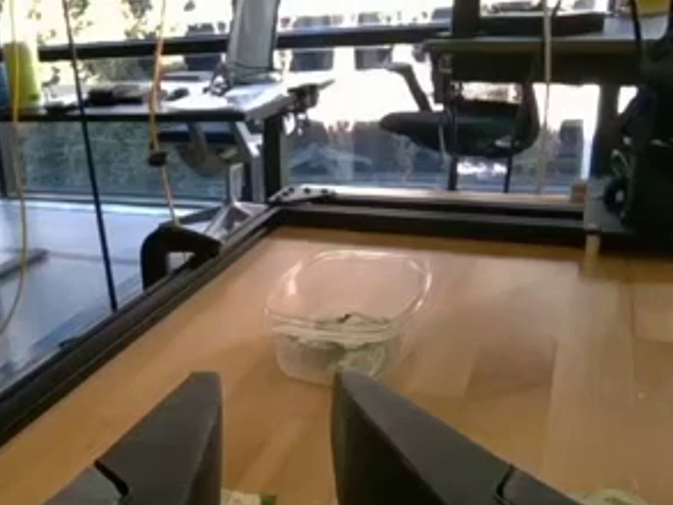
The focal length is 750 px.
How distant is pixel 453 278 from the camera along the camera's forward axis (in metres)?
0.67

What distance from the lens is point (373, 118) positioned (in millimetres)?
3103

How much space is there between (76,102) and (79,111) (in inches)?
2.76

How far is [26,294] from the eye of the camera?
260.3cm

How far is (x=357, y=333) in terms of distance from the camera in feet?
1.57

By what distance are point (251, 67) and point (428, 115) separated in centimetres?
65.2

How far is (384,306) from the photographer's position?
52.9cm

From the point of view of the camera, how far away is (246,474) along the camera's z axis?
0.40m

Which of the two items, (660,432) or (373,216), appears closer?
(660,432)

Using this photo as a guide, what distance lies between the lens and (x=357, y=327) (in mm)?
483

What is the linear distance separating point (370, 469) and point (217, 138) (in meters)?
2.34

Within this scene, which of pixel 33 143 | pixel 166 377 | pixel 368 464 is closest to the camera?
pixel 368 464

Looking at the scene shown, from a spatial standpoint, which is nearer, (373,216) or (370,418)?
(370,418)

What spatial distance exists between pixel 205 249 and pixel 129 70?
113.41 inches

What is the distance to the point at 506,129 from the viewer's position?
2550 mm

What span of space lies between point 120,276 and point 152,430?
276.2 cm

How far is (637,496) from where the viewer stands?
39.6 centimetres

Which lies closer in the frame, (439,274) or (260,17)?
(439,274)

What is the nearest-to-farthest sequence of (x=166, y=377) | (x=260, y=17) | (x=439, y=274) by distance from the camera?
(x=166, y=377)
(x=439, y=274)
(x=260, y=17)

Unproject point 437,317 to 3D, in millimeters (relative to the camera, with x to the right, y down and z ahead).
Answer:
(74, 51, 598)

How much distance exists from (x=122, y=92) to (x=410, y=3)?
129.0cm

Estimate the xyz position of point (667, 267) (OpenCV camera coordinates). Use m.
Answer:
(0.274, 0.014, 0.699)

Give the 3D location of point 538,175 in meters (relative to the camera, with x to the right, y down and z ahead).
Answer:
(0.667, -0.260, 2.733)
